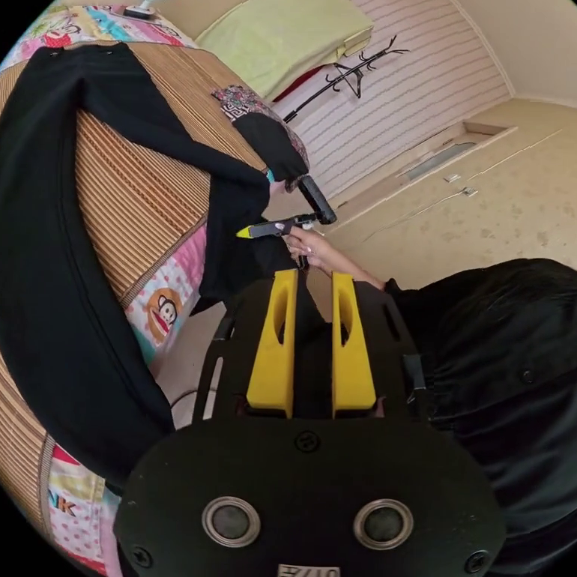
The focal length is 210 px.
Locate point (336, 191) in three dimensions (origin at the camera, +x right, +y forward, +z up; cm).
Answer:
(56.2, 238.5, 118.9)

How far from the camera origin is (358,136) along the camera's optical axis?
1.878 m

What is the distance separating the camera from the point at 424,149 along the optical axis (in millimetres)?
1746

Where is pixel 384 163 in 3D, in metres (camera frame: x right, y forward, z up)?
(1.067, 2.015, 1.442)

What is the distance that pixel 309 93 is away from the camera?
61.65 inches

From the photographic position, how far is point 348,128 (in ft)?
6.004

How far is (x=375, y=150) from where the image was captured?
1.948 m

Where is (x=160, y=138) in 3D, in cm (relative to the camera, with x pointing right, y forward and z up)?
(-29.9, 35.8, 32.5)

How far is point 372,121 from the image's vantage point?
1724mm

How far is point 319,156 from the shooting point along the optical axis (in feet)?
6.966

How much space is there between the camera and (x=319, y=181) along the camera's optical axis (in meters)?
2.306

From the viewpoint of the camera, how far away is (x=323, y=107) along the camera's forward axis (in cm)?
170.6
